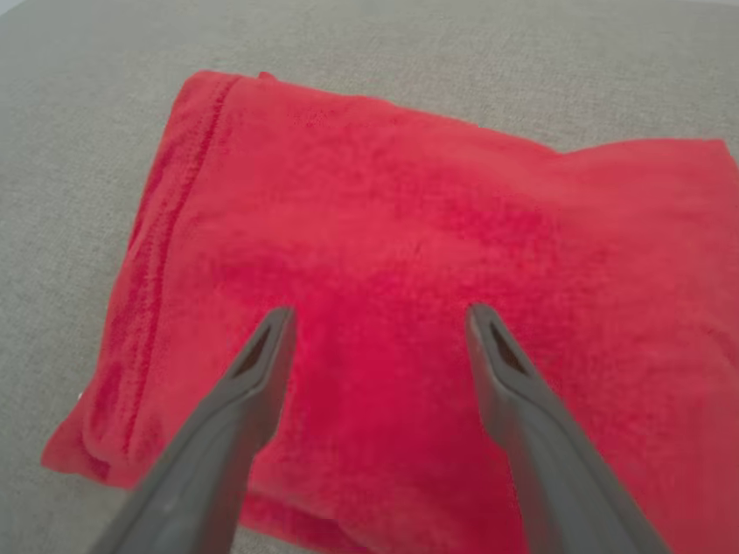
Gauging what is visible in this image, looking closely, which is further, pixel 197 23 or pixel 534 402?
pixel 197 23

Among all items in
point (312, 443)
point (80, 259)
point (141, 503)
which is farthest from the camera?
point (80, 259)

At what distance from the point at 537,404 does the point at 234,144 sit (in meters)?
0.160

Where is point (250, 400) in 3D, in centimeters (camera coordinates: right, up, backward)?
(-2.3, -2.4, -8.1)

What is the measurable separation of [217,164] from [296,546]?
0.486 ft

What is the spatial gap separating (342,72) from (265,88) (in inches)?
3.17

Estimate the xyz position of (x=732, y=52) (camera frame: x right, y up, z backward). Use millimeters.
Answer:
(198, 123, -225)

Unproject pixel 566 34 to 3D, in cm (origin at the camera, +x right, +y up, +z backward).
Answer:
(11.7, 14.4, -25.6)

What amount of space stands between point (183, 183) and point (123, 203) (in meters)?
0.073

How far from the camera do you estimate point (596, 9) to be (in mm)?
272

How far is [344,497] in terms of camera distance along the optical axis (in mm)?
120

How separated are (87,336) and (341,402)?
0.437 ft

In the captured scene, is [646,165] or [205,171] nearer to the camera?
[646,165]

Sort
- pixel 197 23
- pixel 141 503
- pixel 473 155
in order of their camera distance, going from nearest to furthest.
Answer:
pixel 141 503, pixel 473 155, pixel 197 23

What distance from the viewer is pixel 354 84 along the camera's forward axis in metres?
0.251

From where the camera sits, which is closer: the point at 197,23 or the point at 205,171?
the point at 205,171

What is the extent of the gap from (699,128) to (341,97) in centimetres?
16.5

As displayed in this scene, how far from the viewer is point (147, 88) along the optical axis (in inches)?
11.29

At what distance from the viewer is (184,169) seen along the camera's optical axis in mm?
183

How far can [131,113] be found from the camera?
0.274m

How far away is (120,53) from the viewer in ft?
1.059

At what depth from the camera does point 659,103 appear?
0.207m

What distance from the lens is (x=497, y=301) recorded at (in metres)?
0.132
